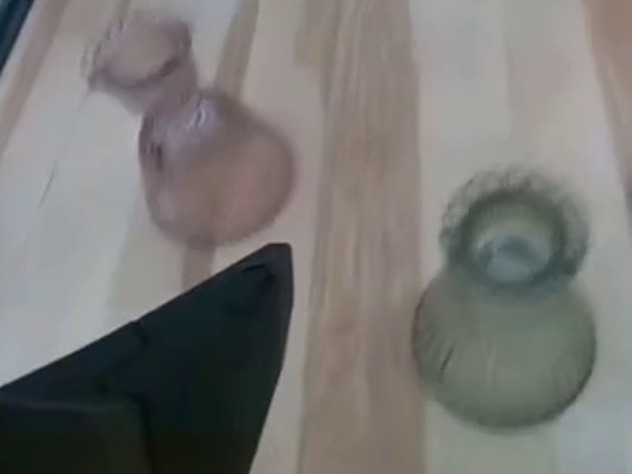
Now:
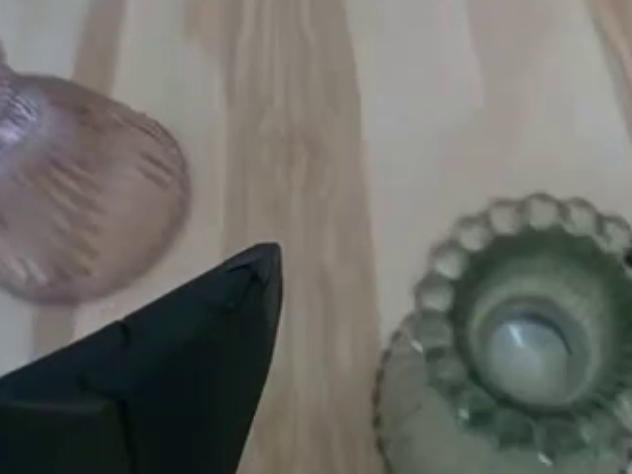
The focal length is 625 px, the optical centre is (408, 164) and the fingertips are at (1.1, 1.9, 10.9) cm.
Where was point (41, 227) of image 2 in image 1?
[195, 191]
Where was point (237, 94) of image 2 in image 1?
[331, 110]
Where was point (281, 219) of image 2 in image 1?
[357, 199]
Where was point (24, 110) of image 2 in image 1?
[200, 112]
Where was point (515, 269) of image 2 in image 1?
[499, 214]
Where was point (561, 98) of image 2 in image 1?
[568, 127]
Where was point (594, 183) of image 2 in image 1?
[585, 188]
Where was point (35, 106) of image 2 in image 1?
[206, 110]
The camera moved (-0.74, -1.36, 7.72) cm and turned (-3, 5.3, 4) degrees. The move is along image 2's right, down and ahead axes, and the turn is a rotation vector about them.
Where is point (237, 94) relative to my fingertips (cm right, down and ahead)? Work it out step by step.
In image 1: (331, 110)
Lens distortion: small
Without the rotation = (331, 110) rotated by (3, -5.3, -4) degrees = (266, 83)
Parallax in x = 266 - 237 = 29 px
Pixels from centre = 266 - 408 = -142 px
Depth = (focal length * move right - pixels from centre * move ahead) / parallax = (625 * (-0.74) - (-142) * 7.72) / 29 = (-462.5 - (-1096.24)) / 29 = 633.74 / 29 = 21.9 cm
Right of the camera = (x - centre x) * depth / focal length = (237 - 408) * 21.9 / 625 = -6.0 cm
Down from the camera = (y - centre y) * depth / focal length = (94 - 164) * 21.9 / 625 = -2.5 cm
From the fingertips = (right, down, depth) - fingertips = (-6.0, -2.5, 21.9) - (1.1, 1.9, 10.9) = (-7.1, -4.4, 11.0) cm
If I closed now, would that point be between the fingertips? no
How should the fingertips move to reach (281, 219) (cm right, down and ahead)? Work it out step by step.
In image 1: (357, 199)
Lens distortion: small
Without the rotation = (357, 199) rotated by (3, -5.3, -4) degrees = (300, 172)
Parallax in y = 172 - 219 = -47 px
Pixels from centre = 172 - 164 = 8 px
Depth = (focal length * move down - pixels from centre * move ahead) / parallax = (625 * (-1.36) - 8 * 7.72) / (-47) = (-850 - 61.76) / (-47) = -911.76 / (-47) = 19.4 cm
Right of the camera = (x - centre x) * depth / focal length = (281 - 408) * 19.4 / 625 = -3.9 cm
Down from the camera = (y - centre y) * depth / focal length = (219 - 164) * 19.4 / 625 = 1.7 cm
From the fingertips = (right, down, depth) - fingertips = (-3.9, 1.7, 19.4) - (1.1, 1.9, 10.9) = (-5.0, -0.2, 8.5) cm
If I closed now, would that point be between the fingertips? no
